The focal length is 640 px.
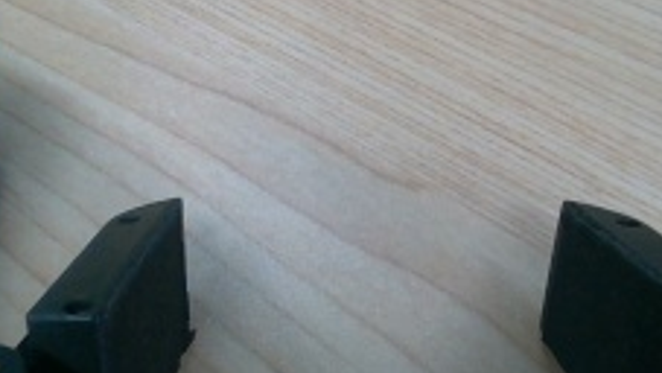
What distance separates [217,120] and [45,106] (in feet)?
0.12

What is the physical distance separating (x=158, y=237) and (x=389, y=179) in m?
0.05

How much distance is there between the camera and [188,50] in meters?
0.14

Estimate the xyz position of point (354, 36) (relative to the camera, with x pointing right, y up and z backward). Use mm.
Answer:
(5, 32, -139)

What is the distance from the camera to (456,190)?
0.12 meters

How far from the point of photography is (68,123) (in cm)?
12.4

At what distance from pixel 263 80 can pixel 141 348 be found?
72 mm

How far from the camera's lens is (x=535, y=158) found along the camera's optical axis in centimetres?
12.3

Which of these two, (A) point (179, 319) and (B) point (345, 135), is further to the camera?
(B) point (345, 135)

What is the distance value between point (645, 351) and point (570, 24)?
0.09 m

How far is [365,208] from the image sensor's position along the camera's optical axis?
116 millimetres

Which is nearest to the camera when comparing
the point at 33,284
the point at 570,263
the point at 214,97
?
the point at 570,263

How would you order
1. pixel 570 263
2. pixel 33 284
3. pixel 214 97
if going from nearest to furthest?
pixel 570 263
pixel 33 284
pixel 214 97

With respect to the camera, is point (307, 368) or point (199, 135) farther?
point (199, 135)

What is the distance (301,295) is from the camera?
10.7 centimetres

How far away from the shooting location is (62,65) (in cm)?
13.3

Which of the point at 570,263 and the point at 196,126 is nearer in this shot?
the point at 570,263

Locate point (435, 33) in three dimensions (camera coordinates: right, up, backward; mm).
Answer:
(23, 33, -140)

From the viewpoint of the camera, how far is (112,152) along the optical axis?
0.12 m

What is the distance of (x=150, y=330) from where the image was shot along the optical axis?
0.08 metres

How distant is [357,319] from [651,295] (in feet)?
0.16

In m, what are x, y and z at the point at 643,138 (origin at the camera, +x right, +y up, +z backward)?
(0.061, 0.009, -0.127)

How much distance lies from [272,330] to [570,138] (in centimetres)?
6.9
